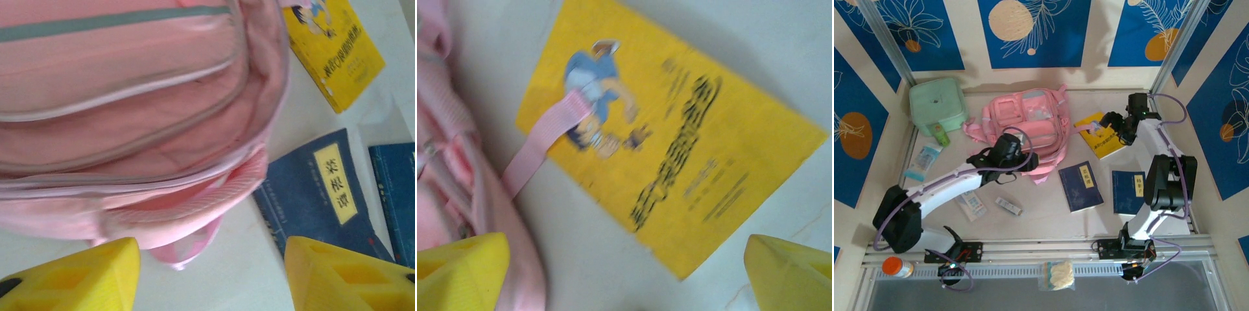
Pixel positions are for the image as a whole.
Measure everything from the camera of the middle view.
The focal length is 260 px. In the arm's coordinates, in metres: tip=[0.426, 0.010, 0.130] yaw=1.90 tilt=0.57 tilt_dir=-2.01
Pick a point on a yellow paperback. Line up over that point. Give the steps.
Yellow paperback: at (676, 149)
Going straight down, the gripper lands at: (684, 191)
Error right in the picture ≈ -0.005 m
Error up in the picture ≈ 0.030 m
Picture right, in the arm's axes = (cos(yaw), sin(yaw)) = (cos(1.90), sin(1.90)) = (-0.323, 0.946)
Picture up, in the arm's axes = (-sin(yaw), cos(yaw)) = (-0.946, -0.323)
Move = error right * picture right + error up * picture up = -0.005 * (-0.323, 0.946) + 0.030 * (-0.946, -0.323) = (-0.027, -0.014) m
Goal = tip + move = (0.426, 0.010) + (-0.027, -0.014) = (0.399, -0.004) m
Distance to move = sqrt((-0.027)^2 + (-0.014)^2) = 0.030 m
Already lined up (within 0.02 m)? 0.030 >= 0.02, so no
